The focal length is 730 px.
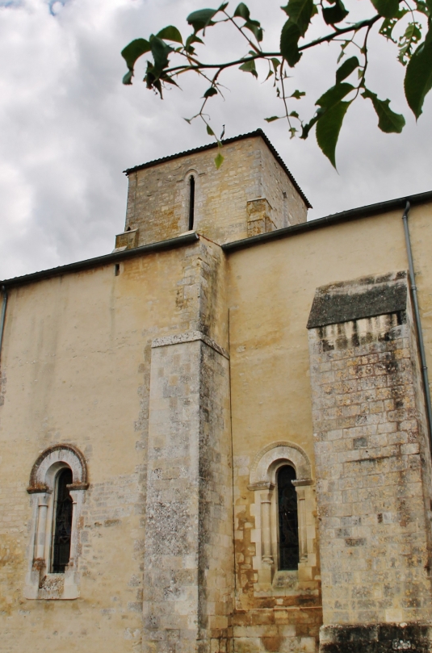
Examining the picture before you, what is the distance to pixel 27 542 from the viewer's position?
541 inches

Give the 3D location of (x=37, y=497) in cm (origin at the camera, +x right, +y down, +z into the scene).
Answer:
(-336, 323, 1402)

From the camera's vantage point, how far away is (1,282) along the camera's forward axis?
16168mm

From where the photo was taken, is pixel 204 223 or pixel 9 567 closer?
pixel 9 567

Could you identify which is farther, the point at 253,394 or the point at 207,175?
the point at 207,175

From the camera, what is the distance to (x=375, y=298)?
1199 cm

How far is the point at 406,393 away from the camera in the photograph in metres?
10.9

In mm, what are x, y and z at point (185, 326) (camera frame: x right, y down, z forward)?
(-560, -3, 13422)

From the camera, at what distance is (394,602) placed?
1004 centimetres

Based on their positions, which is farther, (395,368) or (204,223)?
(204,223)

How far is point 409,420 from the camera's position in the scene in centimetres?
1072

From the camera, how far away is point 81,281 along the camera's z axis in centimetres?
1535

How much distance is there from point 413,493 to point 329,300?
3676 mm

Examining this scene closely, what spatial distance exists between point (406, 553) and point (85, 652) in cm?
583

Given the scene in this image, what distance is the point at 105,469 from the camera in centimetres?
1345

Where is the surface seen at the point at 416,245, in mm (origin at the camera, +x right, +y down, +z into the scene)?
(3546, -1430, 12745)

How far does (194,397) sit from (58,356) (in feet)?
12.3

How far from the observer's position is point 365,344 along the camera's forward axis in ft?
37.6

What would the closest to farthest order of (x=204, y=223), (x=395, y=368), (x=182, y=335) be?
(x=395, y=368), (x=182, y=335), (x=204, y=223)

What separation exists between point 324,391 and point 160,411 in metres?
2.97

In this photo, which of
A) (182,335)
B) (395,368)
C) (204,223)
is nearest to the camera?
(395,368)

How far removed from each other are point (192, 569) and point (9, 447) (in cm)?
517

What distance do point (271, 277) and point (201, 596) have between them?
601cm
